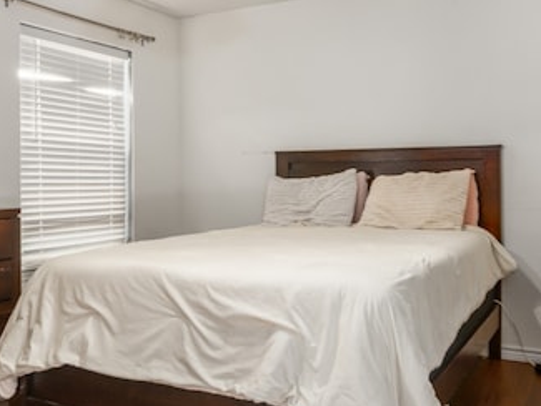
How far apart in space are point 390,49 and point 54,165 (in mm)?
2287

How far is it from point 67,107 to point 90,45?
0.46 meters

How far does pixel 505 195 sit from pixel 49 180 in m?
2.81

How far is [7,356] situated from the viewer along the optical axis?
2184 millimetres

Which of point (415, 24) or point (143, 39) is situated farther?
point (143, 39)

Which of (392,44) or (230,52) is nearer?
(392,44)

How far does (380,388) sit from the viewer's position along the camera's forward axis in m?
1.50

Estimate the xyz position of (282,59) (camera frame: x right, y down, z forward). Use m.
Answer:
(0.09, -1.05, 4.07)

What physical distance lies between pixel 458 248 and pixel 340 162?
1.46 m

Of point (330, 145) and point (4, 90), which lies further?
point (330, 145)

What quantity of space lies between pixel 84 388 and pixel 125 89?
2.58 metres

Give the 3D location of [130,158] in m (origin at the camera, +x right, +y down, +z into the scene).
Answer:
(-1.01, -0.33, 4.17)

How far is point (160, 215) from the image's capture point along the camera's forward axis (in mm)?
4397

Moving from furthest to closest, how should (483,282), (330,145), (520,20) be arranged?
(330,145) > (520,20) > (483,282)

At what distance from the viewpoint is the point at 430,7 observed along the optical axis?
346cm

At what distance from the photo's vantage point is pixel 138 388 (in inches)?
76.4

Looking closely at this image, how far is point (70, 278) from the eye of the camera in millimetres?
2115

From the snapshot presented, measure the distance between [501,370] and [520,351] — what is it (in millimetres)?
228

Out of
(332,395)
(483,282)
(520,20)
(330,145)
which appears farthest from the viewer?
(330,145)

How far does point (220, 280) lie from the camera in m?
1.81

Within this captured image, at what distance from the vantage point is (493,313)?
3.10 meters

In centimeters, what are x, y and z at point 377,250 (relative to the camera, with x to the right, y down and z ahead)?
(45, 20, 231)

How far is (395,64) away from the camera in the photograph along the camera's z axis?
3.60 m
